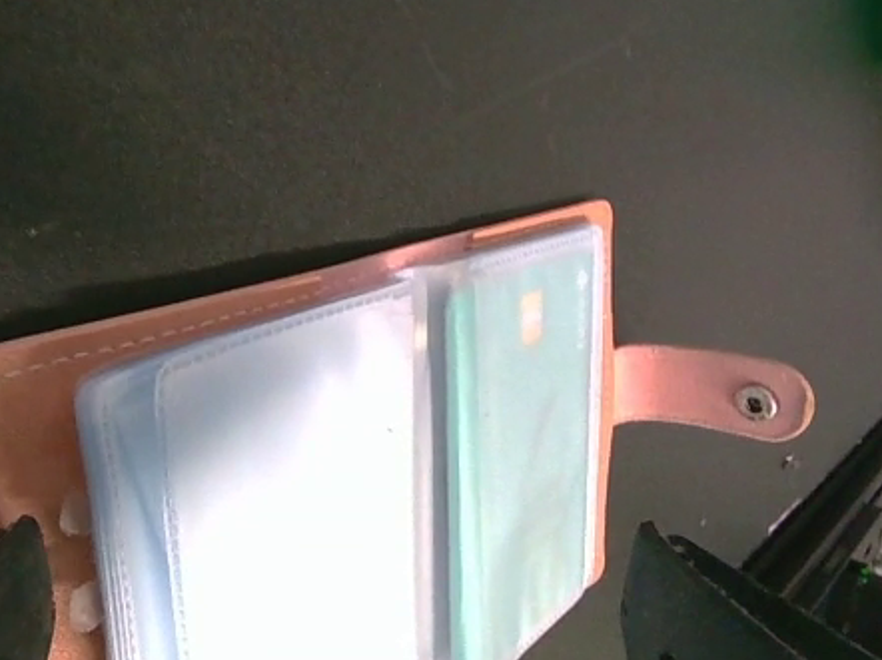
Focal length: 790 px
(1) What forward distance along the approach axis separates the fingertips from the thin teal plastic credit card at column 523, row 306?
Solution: ~0.073 m
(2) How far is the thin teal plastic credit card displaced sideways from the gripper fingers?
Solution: 0.037 m to the right
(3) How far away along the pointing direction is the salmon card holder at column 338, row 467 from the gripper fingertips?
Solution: ~0.030 m
